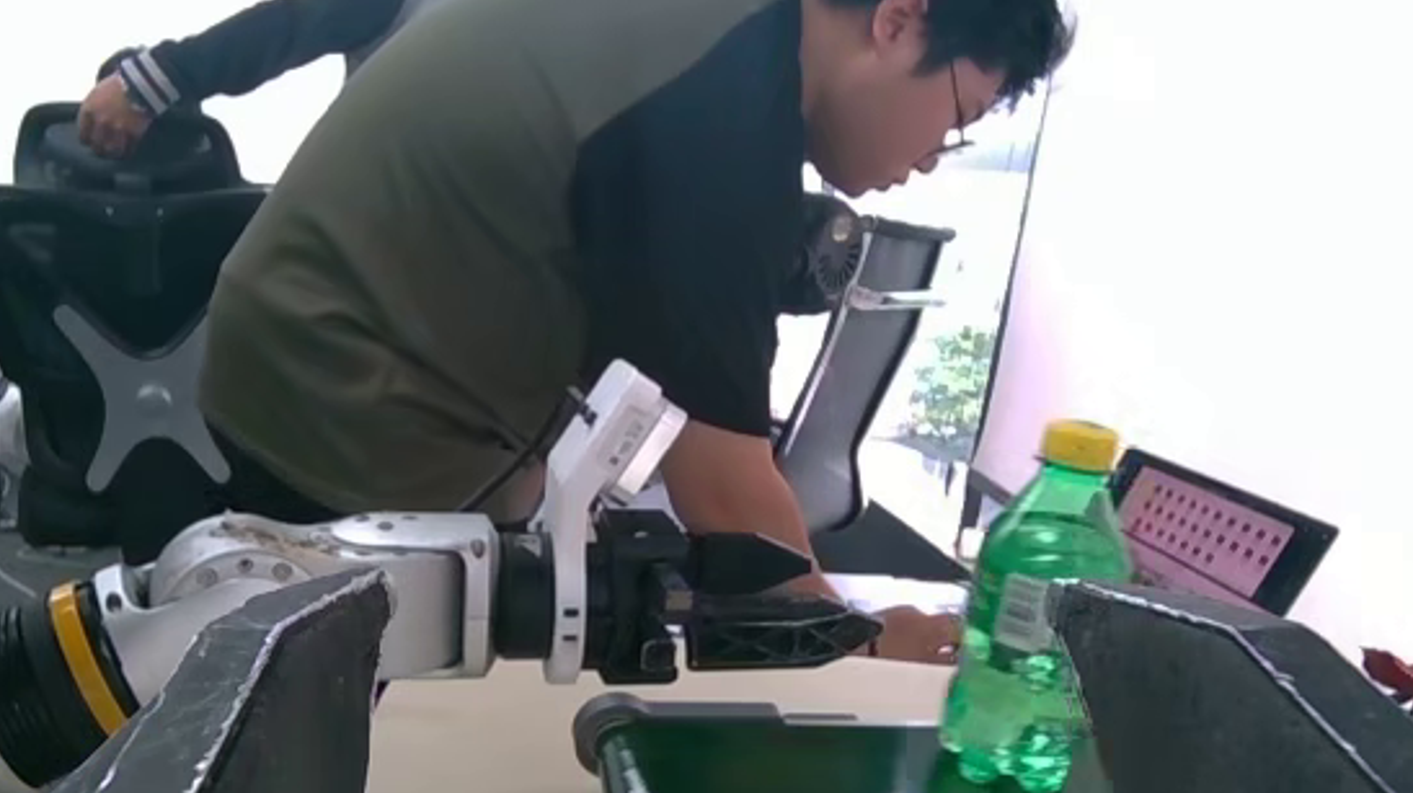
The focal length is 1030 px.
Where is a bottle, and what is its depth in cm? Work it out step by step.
Pixel: (1016, 724)
Edge pixels: (992, 781), (1095, 426)
Size in pixels = √((1095 - 992)² + (781 - 426)²) = 370 px
Real size ≈ 16.3 cm
Distance from the camera = focal length × real size / size in pixels = 1030 × 16.3 / 370 = 45.4 cm
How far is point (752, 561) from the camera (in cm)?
40.8
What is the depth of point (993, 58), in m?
0.856
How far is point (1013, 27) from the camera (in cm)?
84.5
